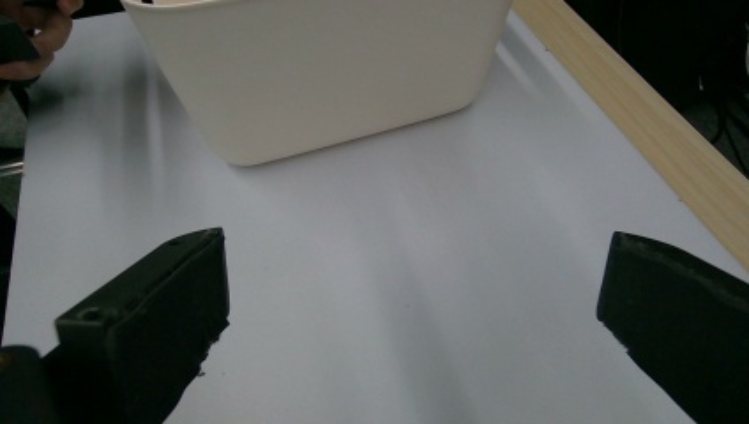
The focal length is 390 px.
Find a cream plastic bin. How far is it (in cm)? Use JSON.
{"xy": [327, 71], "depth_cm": 25.3}
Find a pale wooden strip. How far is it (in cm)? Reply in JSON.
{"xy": [636, 124], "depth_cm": 38.3}
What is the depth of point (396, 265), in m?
0.28
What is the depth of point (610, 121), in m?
0.36
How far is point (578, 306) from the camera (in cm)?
26.6
